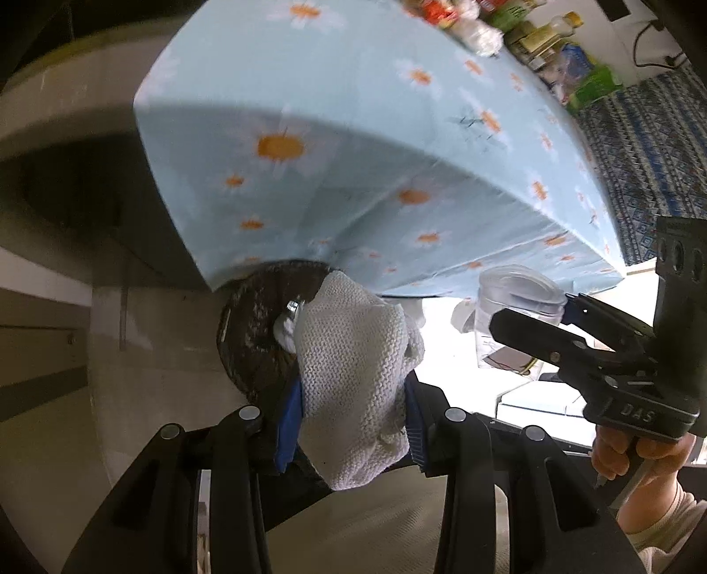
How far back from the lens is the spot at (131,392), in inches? The camera is 25.7 inches from the spot at (131,392).
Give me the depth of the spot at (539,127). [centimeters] About 24.3 centimeters from the camera.
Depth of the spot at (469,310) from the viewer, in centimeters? 94.0 centimeters from the camera.
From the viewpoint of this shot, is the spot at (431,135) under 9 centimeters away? No.
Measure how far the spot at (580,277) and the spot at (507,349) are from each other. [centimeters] Somewhere around 50.0 centimeters.
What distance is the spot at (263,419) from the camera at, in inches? It's about 3.0 inches away.
